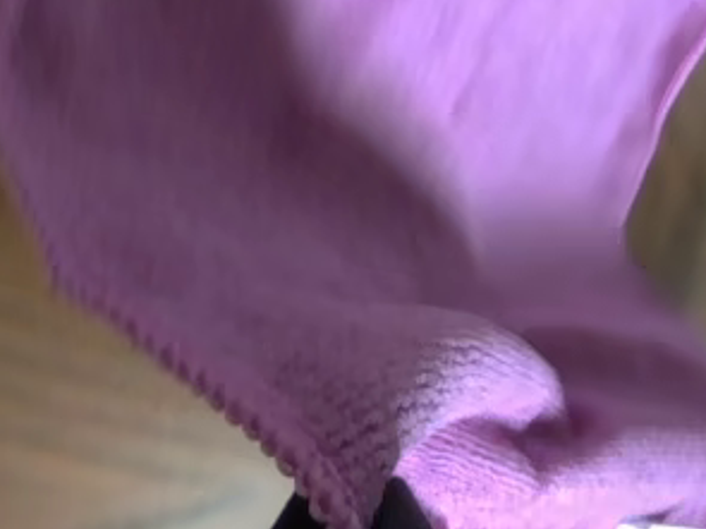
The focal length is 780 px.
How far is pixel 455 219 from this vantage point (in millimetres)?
259

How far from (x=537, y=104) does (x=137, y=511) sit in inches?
7.24

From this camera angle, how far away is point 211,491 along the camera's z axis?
0.750ft

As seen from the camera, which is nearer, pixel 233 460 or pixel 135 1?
pixel 135 1

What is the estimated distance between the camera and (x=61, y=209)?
0.146 metres

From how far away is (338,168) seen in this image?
20.7 centimetres

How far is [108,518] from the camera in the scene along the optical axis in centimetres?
20.1

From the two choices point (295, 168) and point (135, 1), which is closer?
point (135, 1)

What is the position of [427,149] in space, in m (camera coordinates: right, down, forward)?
(0.022, -0.035, 0.235)

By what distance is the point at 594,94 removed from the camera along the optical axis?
11.79 inches

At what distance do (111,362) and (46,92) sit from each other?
0.222ft

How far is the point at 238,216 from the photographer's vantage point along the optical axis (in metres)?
0.176

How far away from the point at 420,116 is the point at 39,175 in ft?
0.385

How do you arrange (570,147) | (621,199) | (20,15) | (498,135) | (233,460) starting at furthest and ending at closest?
1. (621,199)
2. (570,147)
3. (498,135)
4. (233,460)
5. (20,15)

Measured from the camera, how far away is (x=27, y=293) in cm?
15.7

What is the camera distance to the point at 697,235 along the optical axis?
512 millimetres

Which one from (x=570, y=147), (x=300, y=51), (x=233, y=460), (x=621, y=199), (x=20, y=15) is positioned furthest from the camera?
(x=621, y=199)

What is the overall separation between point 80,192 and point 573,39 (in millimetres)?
193

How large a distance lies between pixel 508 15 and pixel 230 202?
0.390ft

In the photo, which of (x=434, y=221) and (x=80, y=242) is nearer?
(x=80, y=242)

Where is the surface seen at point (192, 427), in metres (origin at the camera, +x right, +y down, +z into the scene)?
(-0.043, 0.044, 0.211)

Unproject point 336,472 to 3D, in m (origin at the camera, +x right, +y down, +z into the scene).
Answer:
(-0.002, 0.023, 0.086)

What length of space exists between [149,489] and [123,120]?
0.103 m
